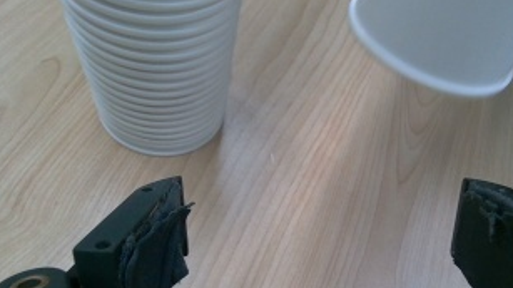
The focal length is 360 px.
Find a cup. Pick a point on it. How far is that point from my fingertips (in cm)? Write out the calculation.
Where the fingertips would meet: at (316, 200), depth ≈ 11.2 cm
Cup: at (152, 39), depth ≈ 13.4 cm
Ahead = object depth − fingertip depth = 13.4 − 11.2 = 2.2 cm
Right of the fingertips ≈ -5.8 cm
Down from the fingertips ≈ -5.9 cm
Distance = √(ahead² + right² + down²) = √(2.2² + (-5.8)² + (-5.9)²) = 8.6 cm
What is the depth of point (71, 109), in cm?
20.2
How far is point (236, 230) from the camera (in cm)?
19.2
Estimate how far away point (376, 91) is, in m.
0.27
